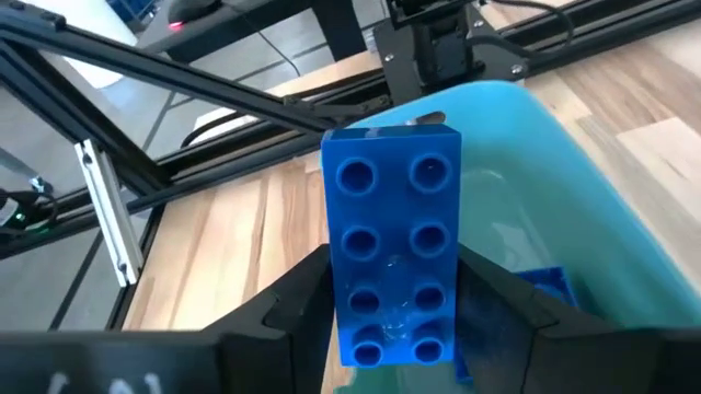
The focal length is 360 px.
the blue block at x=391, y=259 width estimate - 1.2 inches
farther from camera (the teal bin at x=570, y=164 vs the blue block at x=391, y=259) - the teal bin
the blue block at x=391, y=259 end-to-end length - 2.5 inches
